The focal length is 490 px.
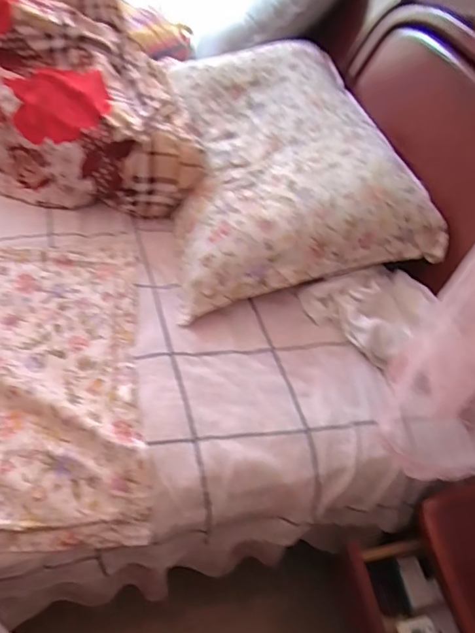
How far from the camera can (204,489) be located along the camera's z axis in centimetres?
64.8

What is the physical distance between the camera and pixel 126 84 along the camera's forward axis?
97.5cm

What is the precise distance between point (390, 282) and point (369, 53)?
0.522m

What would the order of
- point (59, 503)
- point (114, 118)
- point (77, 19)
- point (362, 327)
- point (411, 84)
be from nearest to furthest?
point (59, 503)
point (362, 327)
point (114, 118)
point (77, 19)
point (411, 84)

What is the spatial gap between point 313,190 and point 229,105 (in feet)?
1.082

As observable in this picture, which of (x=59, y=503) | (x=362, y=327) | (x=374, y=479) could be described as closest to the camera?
(x=59, y=503)

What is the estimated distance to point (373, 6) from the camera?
3.684 feet

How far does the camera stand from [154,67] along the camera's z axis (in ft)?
3.473

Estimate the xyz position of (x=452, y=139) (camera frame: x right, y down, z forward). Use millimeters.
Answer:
(514, -423, 1162)

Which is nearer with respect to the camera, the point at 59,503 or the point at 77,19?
the point at 59,503

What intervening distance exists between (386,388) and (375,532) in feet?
0.753

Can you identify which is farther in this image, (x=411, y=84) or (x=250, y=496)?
(x=411, y=84)

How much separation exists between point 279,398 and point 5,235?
1.889 feet

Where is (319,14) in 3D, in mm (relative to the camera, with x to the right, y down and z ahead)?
(190, -699, 1124)

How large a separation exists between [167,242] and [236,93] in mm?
373

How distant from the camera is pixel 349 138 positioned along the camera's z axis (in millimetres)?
909

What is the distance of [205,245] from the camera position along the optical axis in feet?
2.607

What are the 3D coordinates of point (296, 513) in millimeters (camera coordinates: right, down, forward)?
(81, 271, 671)

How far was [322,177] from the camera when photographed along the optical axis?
853 millimetres

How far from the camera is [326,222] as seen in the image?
79.3 centimetres

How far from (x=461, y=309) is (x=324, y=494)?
0.317 metres

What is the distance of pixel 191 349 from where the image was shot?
2.486ft

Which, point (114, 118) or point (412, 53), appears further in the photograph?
point (412, 53)
